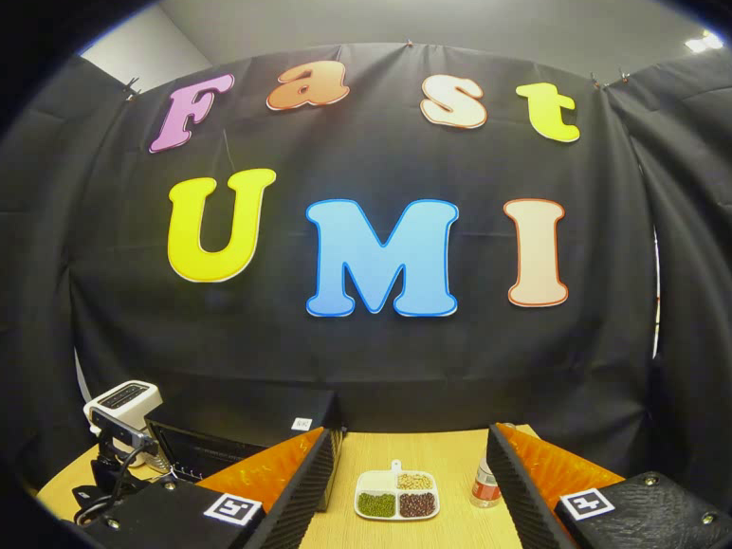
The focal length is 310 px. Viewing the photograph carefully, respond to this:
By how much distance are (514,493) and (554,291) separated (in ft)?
2.360

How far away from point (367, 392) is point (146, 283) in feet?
2.147

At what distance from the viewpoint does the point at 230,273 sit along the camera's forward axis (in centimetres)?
68.3

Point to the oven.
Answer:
(241,411)

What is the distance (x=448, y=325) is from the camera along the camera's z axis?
67.6 centimetres

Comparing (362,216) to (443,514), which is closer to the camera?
(443,514)

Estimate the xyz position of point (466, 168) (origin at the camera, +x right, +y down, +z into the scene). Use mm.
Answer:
(240, -306, 683)

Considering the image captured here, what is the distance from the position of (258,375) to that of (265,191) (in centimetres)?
51.5

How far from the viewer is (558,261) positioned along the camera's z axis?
0.662m

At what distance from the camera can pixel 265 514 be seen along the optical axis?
6.1 cm

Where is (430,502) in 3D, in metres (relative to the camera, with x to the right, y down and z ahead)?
(0.099, 0.456, 0.386)

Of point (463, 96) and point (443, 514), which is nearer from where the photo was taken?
point (443, 514)

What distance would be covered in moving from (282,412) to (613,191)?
1057mm

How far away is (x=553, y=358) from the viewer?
0.652 m

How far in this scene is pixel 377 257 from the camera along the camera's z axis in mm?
684

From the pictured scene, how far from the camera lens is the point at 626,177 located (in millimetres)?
635

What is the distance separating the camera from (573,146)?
0.666 metres
